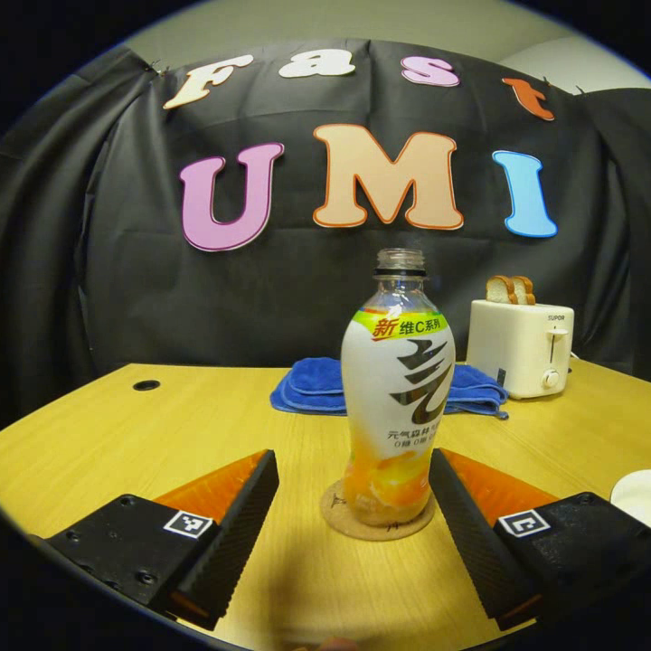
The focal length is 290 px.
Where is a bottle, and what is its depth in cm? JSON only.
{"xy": [397, 355], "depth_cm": 12.4}
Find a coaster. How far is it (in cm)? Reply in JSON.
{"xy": [333, 504], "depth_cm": 18.5}
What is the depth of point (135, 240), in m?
0.519
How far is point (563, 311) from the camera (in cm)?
35.8
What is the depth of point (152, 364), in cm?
58.9
